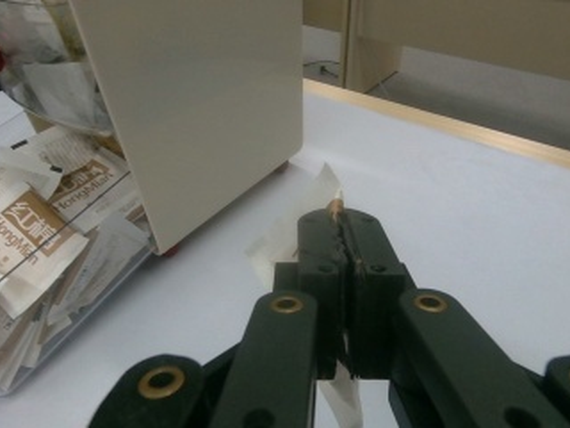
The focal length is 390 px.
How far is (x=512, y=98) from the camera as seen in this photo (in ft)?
5.897

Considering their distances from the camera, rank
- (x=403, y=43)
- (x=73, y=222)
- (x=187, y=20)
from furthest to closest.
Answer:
(x=403, y=43) → (x=73, y=222) → (x=187, y=20)

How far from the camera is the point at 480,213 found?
295 millimetres

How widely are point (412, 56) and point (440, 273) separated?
7.384ft

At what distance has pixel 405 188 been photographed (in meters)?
0.319

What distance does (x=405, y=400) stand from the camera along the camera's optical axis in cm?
7.0

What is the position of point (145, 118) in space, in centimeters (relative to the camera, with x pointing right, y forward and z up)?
(-7.1, 19.9, 4.9)

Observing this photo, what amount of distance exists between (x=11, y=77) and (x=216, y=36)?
0.104 m

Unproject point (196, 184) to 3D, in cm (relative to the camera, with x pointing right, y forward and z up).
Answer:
(-5.6, 24.8, 1.9)

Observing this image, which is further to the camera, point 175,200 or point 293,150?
point 293,150

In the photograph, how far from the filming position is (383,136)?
38.0 centimetres

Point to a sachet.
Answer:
[300, 214]

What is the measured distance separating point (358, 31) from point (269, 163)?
5.017 ft

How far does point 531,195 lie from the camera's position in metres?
0.309

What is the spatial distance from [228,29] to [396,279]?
0.191 m

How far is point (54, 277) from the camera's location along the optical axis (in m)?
0.196

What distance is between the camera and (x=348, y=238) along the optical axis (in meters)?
0.094

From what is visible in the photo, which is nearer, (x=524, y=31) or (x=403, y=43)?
(x=524, y=31)
